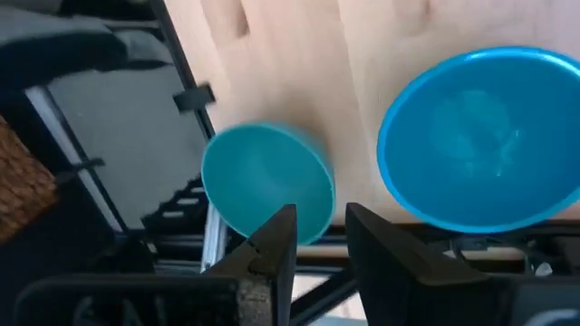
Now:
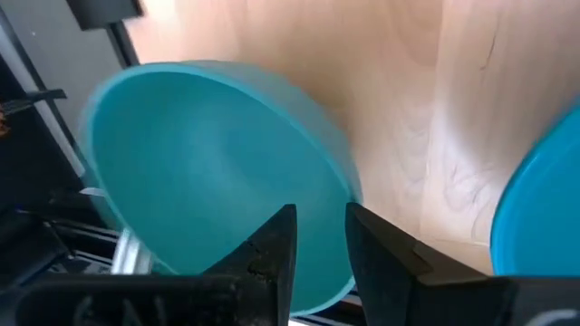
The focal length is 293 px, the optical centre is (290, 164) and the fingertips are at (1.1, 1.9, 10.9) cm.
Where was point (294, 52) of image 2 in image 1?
[292, 106]
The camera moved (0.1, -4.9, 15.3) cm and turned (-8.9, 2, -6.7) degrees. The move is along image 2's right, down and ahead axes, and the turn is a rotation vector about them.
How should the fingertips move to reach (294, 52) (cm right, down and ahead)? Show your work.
Match in image 1: (292, 106)
Lens distortion: small
Corrected for the turn = (292, 106) rotated by (8.9, -2, 6.7) degrees = (291, 57)
Disparity in y = 57 − 52 = 5 px, too small to triangulate
Estimated depth ≈ 15.7 cm
Right of the camera = (x − centre x) × depth ÷ focal length = (294 − 290) × 15.7 ÷ 293 = 0.2 cm
Down from the camera = (y − centre y) × depth ÷ focal length = (52 − 164) × 15.7 ÷ 293 = -6.0 cm
From the fingertips = (right, down, depth) − fingertips = (0.2, -6.0, 15.7) − (1.1, 1.9, 10.9) = (-0.9, -7.9, 4.8) cm
If I closed now, would that point be between the fingertips? no
